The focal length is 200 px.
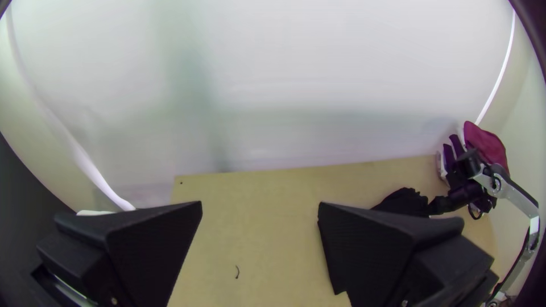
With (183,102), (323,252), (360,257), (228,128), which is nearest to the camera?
(360,257)

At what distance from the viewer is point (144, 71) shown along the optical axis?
0.356 metres

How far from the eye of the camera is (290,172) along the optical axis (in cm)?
55.1

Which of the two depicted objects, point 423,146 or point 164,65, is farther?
point 423,146

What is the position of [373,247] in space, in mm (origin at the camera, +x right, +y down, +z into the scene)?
(42, 33, 57)

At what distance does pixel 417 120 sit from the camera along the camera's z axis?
0.555 metres

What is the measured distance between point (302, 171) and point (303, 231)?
0.581ft

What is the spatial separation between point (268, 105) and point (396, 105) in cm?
42.1

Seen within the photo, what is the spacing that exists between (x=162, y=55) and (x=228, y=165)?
409 mm

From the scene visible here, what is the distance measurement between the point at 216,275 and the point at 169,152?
386 mm

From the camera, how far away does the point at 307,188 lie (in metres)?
0.515

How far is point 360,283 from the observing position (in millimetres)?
61

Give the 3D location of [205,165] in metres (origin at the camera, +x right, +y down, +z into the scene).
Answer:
(-0.180, 0.029, 0.639)

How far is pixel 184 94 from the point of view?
0.429 m

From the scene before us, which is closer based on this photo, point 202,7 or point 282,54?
point 202,7

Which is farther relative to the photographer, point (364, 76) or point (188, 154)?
point (188, 154)

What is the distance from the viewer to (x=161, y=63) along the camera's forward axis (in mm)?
354

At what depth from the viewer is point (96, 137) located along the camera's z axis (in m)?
0.451

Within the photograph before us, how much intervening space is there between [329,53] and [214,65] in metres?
0.260

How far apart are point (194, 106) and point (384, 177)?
58.6 cm

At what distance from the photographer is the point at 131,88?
0.378 metres

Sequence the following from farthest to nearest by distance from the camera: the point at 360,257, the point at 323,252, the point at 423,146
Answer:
the point at 423,146 > the point at 323,252 > the point at 360,257

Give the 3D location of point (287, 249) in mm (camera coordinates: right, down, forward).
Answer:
(64, 213, 412)
